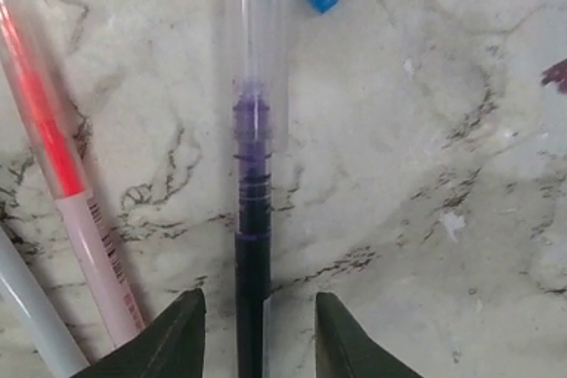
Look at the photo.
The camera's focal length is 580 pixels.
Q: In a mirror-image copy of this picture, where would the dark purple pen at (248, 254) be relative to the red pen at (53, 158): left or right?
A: Left.
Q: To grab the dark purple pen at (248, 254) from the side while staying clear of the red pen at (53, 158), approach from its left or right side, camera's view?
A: Right.
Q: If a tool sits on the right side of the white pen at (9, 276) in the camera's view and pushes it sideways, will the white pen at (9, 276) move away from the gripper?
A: Yes.
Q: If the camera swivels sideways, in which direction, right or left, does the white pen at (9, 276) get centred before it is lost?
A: Left.
